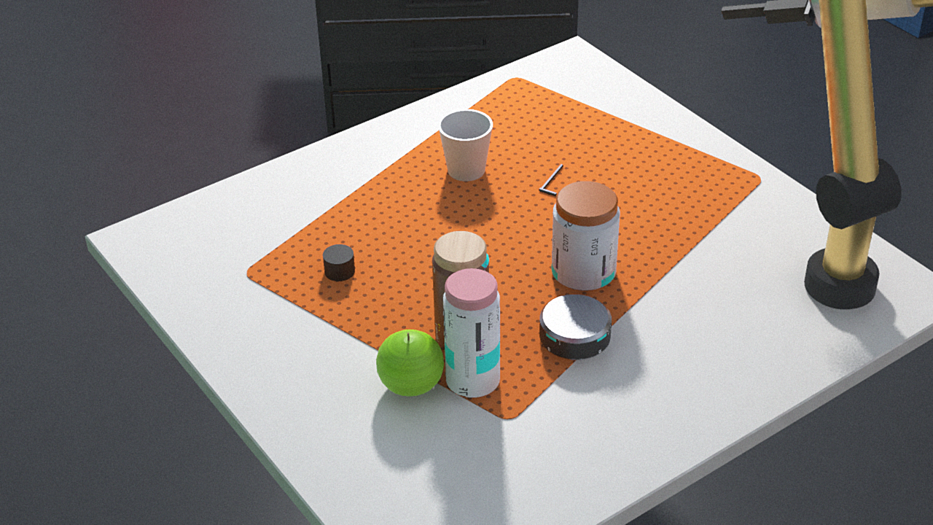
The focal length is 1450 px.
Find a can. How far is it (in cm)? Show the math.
Position in the image: (575, 327)
Edges: (539, 327), (611, 327)
Apparent size = 611 - 539 = 72 px
Real size ≈ 8.3 cm
Depth = focal length × real size / apparent size = 1450 × 8.3 / 72 = 167.2 cm
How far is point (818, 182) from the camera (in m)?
1.700
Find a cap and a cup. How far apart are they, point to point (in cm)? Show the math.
Cap: pixel (339, 262), depth ≈ 179.8 cm
Cup: pixel (466, 143), depth ≈ 191.8 cm
Difference across the image ≈ 22.4 cm
Depth difference = 191.8 - 179.8 = 12.0 cm
Distance = √(difference across the image² + depth difference²) = √(22.4² + 12.0²) = 25.4 cm
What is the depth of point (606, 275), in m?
1.782
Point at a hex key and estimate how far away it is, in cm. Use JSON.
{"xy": [549, 181], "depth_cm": 196.2}
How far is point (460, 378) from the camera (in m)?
1.633
